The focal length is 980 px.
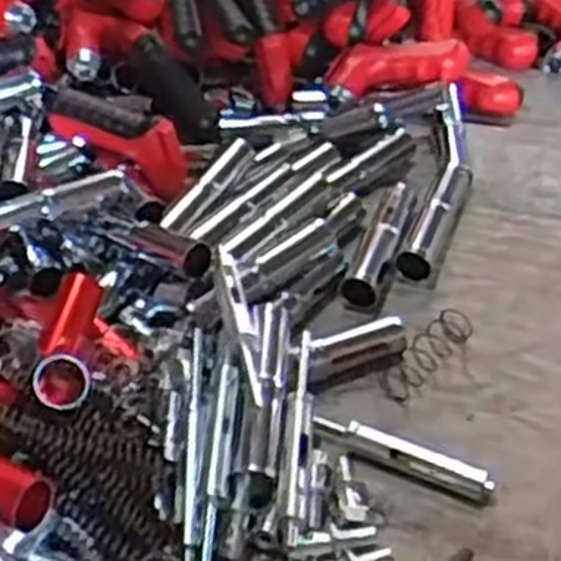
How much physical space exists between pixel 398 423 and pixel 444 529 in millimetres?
77

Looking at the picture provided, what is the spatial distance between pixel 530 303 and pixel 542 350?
0.154ft

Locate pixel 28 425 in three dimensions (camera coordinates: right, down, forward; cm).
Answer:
(-13.8, 7.9, 53.8)

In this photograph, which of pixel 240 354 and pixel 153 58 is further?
pixel 153 58

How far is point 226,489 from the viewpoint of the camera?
578 millimetres

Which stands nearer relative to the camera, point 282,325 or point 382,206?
point 282,325

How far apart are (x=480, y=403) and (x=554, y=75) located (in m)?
0.442

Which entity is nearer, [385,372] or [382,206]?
[385,372]

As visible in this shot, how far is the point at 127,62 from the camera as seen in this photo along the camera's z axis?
0.912 meters

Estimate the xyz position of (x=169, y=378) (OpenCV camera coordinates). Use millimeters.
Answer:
(-73, 64, 648)

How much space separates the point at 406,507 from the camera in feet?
1.966

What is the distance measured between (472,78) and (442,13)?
123 millimetres

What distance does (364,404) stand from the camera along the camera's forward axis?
0.657m

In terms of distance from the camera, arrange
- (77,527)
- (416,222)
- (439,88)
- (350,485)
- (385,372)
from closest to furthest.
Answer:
(77,527) < (350,485) < (385,372) < (416,222) < (439,88)

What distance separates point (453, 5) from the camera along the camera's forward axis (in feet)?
3.257

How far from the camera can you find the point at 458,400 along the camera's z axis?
25.95 inches

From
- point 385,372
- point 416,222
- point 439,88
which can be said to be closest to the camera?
point 385,372

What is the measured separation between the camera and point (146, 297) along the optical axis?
2.404 ft

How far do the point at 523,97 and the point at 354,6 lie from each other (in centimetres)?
18.1

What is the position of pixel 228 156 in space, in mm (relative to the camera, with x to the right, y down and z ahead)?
(-43, -103, 804)

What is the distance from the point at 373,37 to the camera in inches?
39.27

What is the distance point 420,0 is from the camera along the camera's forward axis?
3.252ft

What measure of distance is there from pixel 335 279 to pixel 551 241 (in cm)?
17.2
